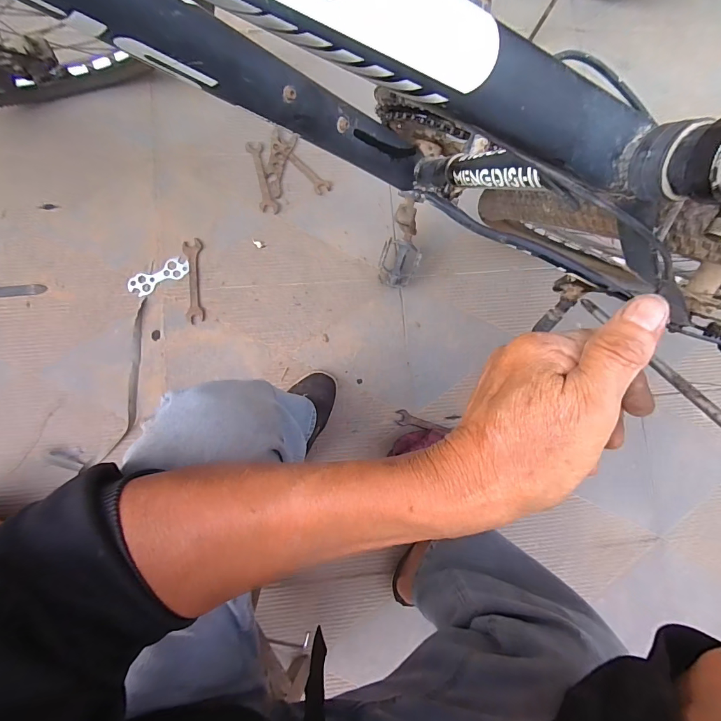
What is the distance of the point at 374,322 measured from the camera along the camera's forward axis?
766 mm

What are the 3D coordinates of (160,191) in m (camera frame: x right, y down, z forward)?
(-0.436, -0.369, 0.791)

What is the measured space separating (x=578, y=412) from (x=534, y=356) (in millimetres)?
31

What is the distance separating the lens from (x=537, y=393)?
15.4 cm

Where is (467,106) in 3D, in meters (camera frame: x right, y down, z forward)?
(0.049, -0.117, 0.168)

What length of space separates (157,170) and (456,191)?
0.71 m

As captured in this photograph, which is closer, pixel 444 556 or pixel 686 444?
pixel 444 556

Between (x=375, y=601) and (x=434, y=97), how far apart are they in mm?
796

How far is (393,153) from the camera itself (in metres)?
0.44

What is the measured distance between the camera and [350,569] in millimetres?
716

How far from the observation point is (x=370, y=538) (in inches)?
6.91

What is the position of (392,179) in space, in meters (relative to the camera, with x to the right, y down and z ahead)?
(0.042, -0.238, 0.475)

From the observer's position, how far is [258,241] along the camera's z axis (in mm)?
765

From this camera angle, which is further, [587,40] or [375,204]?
[587,40]

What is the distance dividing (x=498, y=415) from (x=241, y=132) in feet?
2.82

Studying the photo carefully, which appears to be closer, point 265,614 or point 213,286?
point 265,614

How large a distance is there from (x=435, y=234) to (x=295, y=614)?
0.80 m

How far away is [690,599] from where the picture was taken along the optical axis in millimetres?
750

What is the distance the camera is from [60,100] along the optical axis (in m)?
0.76

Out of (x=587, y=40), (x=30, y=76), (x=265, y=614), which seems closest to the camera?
(x=30, y=76)

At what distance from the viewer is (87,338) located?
0.73m

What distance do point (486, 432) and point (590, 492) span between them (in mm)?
890

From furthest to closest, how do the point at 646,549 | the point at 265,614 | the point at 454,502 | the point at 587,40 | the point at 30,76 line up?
1. the point at 587,40
2. the point at 646,549
3. the point at 265,614
4. the point at 30,76
5. the point at 454,502
